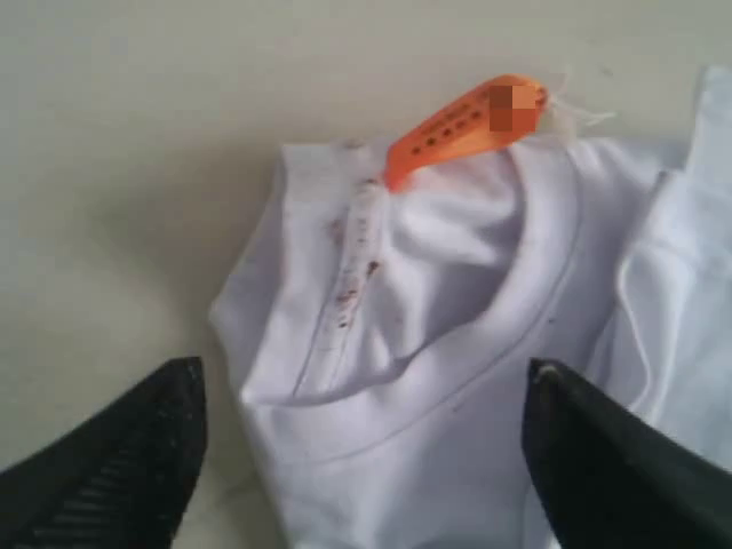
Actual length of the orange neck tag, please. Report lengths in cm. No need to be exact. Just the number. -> 5
